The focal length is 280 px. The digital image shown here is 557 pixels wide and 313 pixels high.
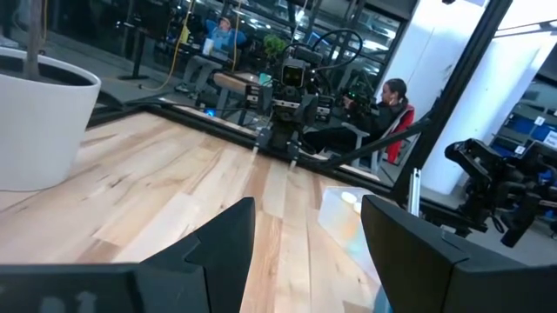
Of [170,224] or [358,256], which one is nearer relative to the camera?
[170,224]

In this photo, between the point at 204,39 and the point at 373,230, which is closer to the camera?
the point at 373,230

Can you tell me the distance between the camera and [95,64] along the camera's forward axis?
3.675 metres

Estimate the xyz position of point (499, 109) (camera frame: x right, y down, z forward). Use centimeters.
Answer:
(289.3, -65.5, 368.2)

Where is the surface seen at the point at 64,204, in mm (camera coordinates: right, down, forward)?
(-260, 54, 335)

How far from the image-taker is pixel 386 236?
8.3 cm

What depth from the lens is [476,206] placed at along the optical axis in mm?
809

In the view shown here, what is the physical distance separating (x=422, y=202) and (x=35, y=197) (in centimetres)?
84.4

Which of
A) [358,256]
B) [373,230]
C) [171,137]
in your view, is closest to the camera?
[373,230]

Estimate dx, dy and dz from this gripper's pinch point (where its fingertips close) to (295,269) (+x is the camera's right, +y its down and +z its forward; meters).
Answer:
(0.009, 0.129, 0.267)

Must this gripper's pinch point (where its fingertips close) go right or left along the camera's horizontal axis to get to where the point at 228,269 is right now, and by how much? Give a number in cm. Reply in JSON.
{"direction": "left", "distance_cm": 2.4}

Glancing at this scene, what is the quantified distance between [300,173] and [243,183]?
0.696ft

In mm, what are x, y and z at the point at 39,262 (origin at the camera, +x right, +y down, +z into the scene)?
(-225, 96, 260)

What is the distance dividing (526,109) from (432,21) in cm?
185.9

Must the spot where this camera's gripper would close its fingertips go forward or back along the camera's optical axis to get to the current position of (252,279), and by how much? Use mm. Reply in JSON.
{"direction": "forward", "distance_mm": 224}

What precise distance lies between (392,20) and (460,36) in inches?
38.14

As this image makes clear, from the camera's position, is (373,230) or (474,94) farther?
(474,94)

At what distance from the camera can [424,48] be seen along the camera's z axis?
4.036 m

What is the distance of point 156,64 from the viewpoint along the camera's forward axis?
3762 mm

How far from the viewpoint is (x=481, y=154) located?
2.441 ft

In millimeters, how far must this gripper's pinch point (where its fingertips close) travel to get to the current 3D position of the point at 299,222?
398

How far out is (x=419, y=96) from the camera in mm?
4160

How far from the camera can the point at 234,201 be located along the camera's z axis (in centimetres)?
48.1

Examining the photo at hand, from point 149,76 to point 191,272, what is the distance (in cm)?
430.9

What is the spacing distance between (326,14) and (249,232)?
4335 millimetres

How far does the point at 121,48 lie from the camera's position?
12.374 feet

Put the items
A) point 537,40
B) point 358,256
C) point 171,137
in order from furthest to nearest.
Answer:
point 537,40, point 171,137, point 358,256
